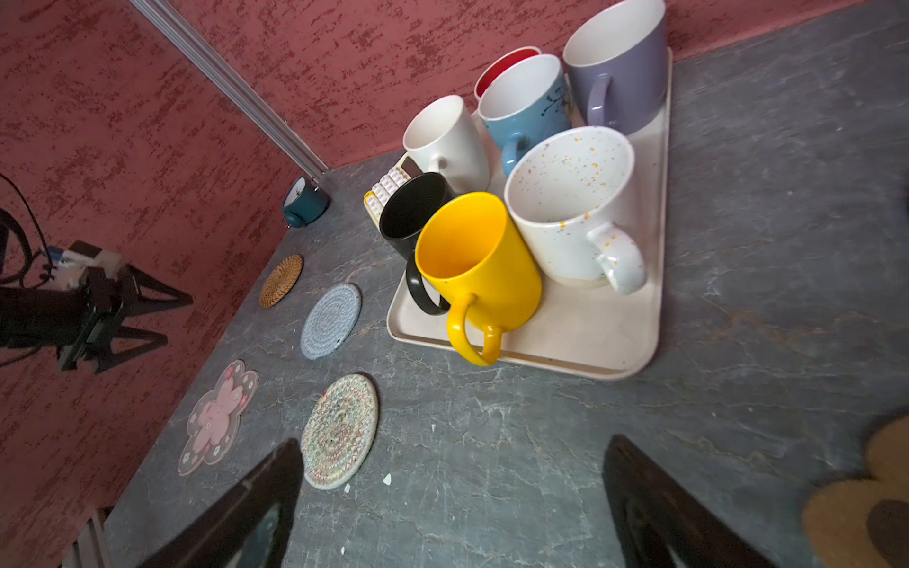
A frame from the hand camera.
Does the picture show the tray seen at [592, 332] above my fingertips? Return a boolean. True.
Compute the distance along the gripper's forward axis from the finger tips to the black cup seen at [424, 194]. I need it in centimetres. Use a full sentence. In the pointing direction, the distance still to close between the jaws and the black cup seen at [424, 194] is 28.0 centimetres.
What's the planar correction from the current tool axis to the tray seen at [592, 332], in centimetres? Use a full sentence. The alignment correction needed for the tray seen at [592, 332] in gripper coordinates is 11.8 centimetres right and 6.6 centimetres down.
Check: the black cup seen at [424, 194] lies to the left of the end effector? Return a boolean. true
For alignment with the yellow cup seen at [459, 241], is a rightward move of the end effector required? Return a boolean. true
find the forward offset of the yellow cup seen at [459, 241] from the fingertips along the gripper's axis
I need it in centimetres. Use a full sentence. Only counting the approach direction, the yellow cup seen at [459, 241] is forward of the fingertip plane by 21.3 centimetres.
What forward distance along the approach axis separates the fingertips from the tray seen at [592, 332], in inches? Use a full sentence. The along-axis distance from the fingertips to the tray seen at [592, 332] works out to 5.8 inches.
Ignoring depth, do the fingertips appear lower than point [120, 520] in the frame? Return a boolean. False.
